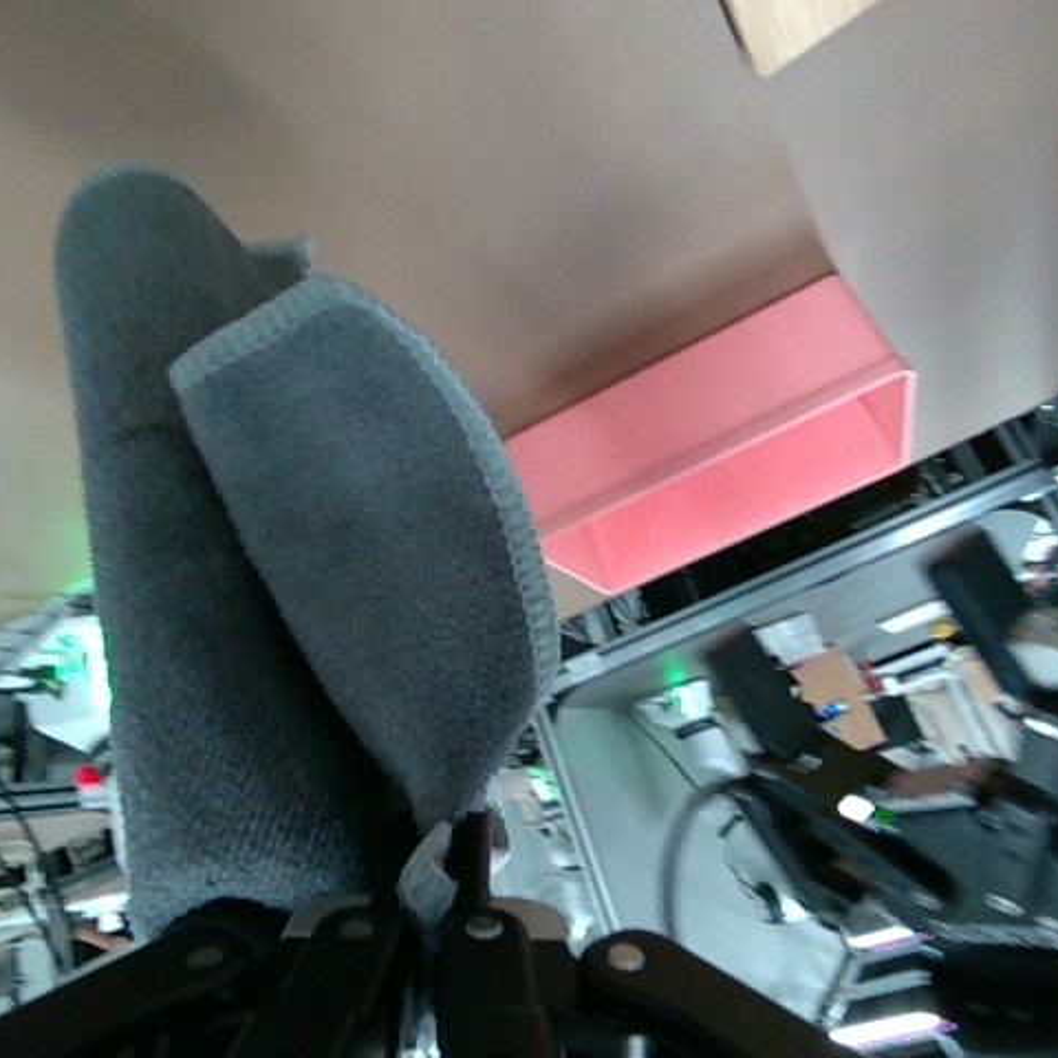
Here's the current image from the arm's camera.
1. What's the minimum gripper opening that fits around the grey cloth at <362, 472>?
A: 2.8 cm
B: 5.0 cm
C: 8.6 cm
B
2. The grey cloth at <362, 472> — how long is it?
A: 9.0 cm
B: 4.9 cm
A
